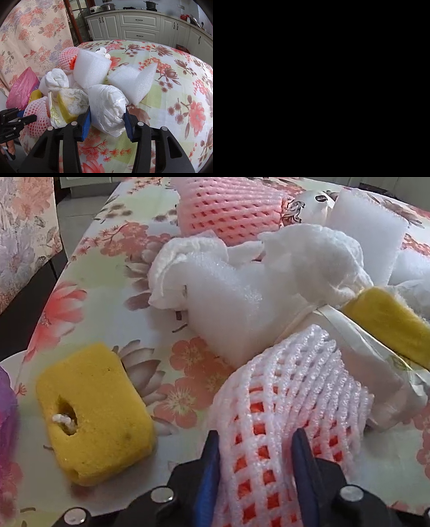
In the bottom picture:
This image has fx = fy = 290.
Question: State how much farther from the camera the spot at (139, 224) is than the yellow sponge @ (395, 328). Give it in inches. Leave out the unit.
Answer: 5.6

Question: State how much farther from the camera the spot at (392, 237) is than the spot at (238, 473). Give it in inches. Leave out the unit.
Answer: 3.3

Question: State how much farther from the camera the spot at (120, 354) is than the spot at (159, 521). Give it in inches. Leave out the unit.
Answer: 4.8

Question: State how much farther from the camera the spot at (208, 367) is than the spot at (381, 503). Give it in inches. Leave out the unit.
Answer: 4.8

